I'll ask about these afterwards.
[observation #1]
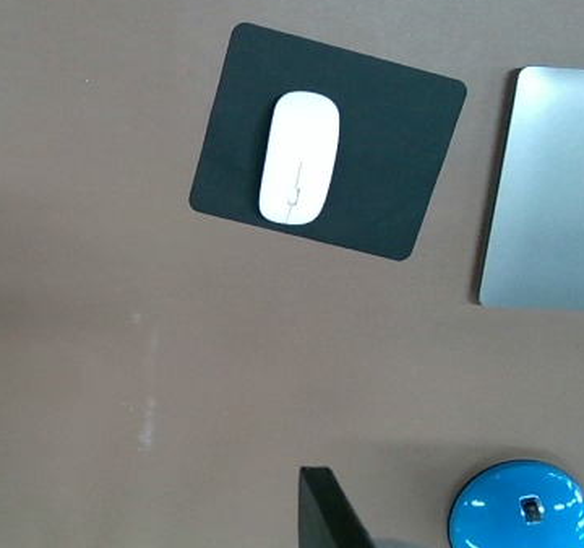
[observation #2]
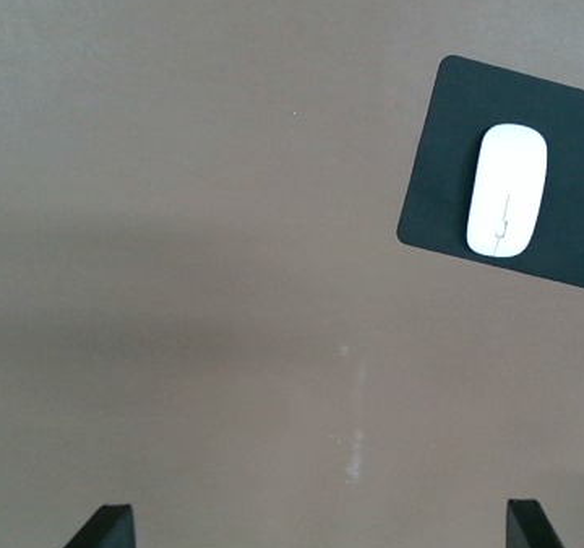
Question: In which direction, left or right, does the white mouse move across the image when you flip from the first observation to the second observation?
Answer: right

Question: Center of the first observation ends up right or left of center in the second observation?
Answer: right

